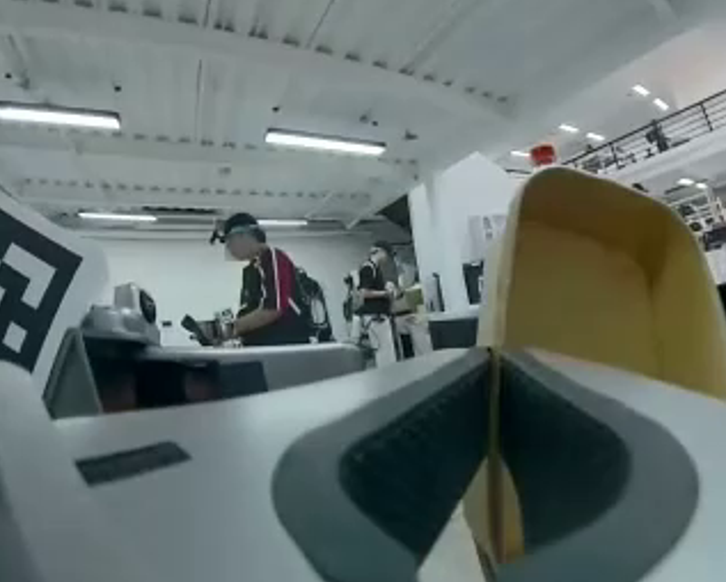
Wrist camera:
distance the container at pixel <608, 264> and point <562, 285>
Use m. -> 0.033 metres
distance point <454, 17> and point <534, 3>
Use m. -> 0.596 metres
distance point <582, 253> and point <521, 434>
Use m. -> 0.104 metres
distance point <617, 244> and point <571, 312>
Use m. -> 0.050 metres
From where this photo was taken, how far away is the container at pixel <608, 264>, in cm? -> 15.1 centimetres
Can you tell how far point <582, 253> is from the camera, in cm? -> 15.3 centimetres
